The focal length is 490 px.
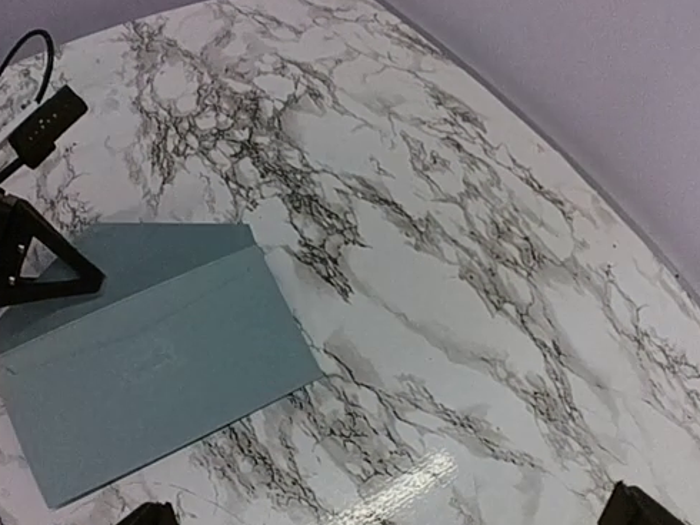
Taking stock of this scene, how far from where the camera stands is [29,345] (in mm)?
290

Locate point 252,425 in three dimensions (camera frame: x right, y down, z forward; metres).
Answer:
(-0.068, 0.111, 0.322)

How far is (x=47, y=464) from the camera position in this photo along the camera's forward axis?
0.906 feet

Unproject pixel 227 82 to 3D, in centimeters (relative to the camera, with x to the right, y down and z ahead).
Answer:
(-14.3, -21.0, 53.8)

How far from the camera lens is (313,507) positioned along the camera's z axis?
0.29 meters

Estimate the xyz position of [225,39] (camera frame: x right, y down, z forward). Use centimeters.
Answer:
(-16.7, -29.5, 59.6)

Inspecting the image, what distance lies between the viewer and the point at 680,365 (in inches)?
15.10

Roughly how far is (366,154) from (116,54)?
1.219 feet

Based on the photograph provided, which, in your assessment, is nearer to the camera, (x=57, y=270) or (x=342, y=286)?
(x=57, y=270)

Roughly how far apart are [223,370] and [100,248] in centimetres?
12.6

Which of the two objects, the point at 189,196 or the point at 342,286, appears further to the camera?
the point at 189,196

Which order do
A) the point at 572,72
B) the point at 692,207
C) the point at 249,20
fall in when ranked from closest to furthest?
the point at 692,207, the point at 572,72, the point at 249,20

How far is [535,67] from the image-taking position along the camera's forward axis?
54.8cm

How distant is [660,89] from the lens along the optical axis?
413 mm

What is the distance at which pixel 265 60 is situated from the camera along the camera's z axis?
1.871 ft

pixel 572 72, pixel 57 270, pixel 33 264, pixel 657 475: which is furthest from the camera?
pixel 572 72

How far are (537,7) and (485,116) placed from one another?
0.15m

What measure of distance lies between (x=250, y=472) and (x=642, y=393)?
32.5cm

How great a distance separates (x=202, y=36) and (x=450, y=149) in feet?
1.20

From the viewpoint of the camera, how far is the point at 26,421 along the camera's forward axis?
28.0cm

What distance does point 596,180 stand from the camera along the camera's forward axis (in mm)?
518

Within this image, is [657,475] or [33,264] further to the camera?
[33,264]

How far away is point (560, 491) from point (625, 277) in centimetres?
23.1
